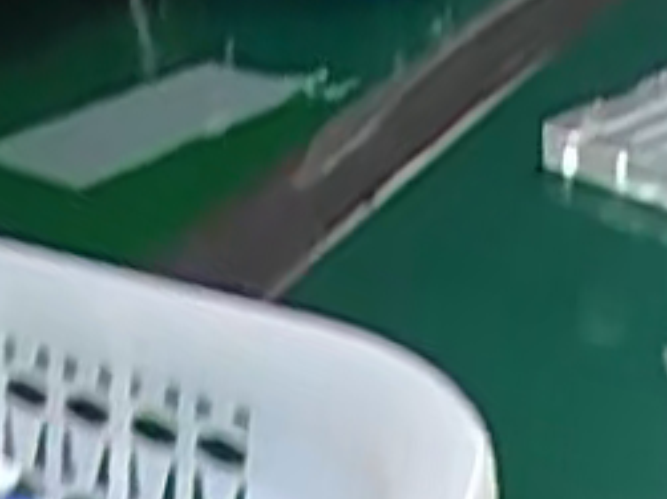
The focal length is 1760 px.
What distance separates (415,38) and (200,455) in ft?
1.456

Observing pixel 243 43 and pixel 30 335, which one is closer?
pixel 30 335

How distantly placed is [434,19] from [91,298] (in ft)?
1.409

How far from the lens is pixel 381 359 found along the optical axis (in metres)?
0.251

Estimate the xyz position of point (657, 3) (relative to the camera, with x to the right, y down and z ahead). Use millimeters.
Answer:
(123, -93, 658)

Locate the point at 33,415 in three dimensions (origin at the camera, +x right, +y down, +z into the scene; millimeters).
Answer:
(-47, 26, 282)

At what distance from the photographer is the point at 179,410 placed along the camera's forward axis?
0.264 m

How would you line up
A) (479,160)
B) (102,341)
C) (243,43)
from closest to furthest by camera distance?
(102,341) → (479,160) → (243,43)

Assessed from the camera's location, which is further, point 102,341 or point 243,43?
point 243,43

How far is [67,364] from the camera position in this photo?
27.6cm

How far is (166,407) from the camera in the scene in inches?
10.46

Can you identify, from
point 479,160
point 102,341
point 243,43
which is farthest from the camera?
point 243,43

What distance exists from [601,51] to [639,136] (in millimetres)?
174

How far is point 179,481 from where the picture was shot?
0.267 metres

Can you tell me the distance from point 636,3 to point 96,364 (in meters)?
0.432

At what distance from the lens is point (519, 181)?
1.652 ft

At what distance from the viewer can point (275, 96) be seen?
58.8 centimetres

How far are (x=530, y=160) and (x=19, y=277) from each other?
248 mm

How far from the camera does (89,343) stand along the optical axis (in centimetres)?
27.3

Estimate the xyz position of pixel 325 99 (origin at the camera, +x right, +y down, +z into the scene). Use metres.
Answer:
(-0.003, -0.050, 0.585)

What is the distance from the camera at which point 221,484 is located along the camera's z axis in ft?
0.860
